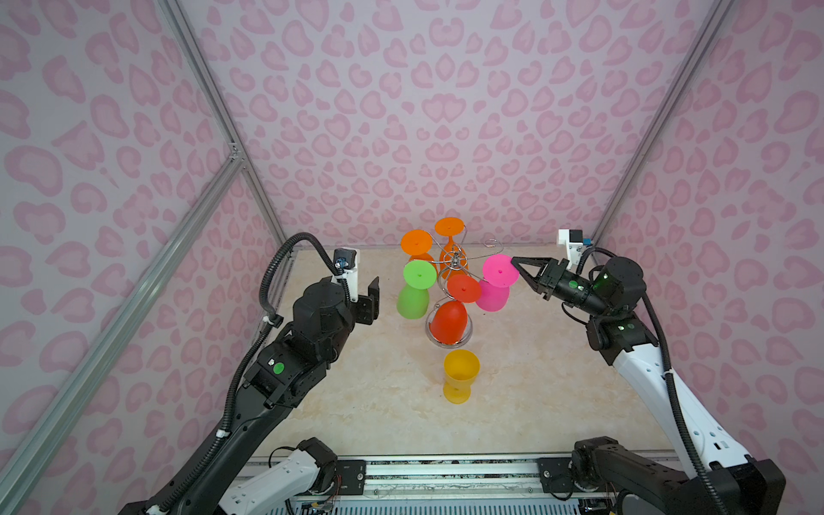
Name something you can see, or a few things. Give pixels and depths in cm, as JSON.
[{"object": "yellow plastic wine glass", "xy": [462, 366], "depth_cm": 76.8}, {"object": "green plastic wine glass", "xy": [419, 275], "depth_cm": 71.2}]
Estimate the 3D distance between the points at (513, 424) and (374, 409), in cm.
36.4
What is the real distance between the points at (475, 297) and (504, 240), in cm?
64.9
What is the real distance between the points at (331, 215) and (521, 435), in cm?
91.1
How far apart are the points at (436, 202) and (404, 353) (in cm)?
52.3
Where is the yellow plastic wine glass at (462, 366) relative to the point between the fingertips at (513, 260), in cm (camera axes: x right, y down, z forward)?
-9.5, 25.0, 9.5
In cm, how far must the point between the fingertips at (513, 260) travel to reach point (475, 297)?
11.3
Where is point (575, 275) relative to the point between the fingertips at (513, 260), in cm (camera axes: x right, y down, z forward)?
10.4, 3.2, -5.6
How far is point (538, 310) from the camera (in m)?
1.05
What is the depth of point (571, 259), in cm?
61.9
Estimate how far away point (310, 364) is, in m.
0.45
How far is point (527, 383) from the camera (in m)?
0.89
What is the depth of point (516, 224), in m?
1.19
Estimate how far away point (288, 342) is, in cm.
48.6
